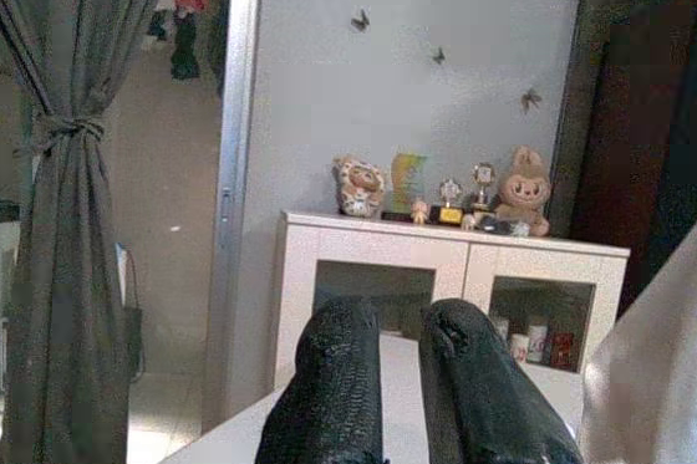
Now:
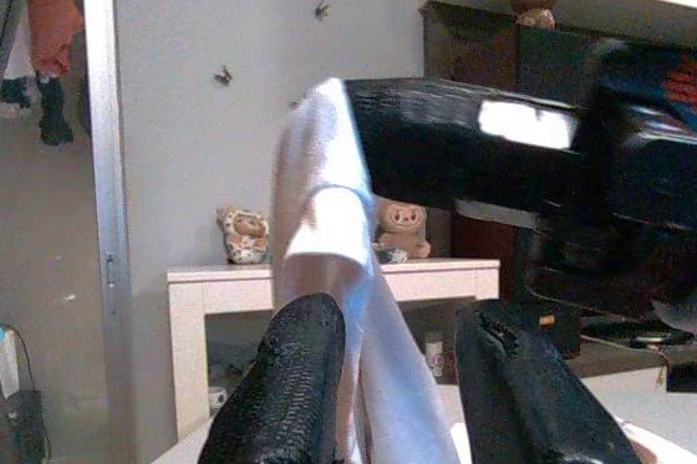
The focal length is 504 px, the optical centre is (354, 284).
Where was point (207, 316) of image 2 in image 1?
[319, 262]
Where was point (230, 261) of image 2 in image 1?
[342, 212]
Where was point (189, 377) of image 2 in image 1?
[293, 319]
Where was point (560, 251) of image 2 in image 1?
moved
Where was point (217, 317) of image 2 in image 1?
[327, 265]
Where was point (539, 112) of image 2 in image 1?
out of view
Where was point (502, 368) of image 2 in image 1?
on the gripper
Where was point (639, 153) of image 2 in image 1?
moved
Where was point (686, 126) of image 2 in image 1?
out of view
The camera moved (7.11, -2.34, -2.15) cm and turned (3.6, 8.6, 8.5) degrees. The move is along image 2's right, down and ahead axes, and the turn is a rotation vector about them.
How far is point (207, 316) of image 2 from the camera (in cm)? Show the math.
In image 1: (319, 262)
Lens distortion: small
Corrected for the turn = (319, 262) rotated by (-3.6, -8.6, -8.5) degrees = (241, 305)
Parallax in x = 241 - 207 = 34 px
Pixels from centre = 241 - 354 = -113 px
Depth = (focal length * move right - pixels from centre * move ahead) / parallax = (504 * 7.11 - (-113) * (-2.15)) / 34 = (3583.44 - 242.95) / 34 = 3340.49 / 34 = 98.2 cm
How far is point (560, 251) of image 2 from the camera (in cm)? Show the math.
In image 1: it moved, so can't triangulate
Estimated depth ≈ 12.4 cm
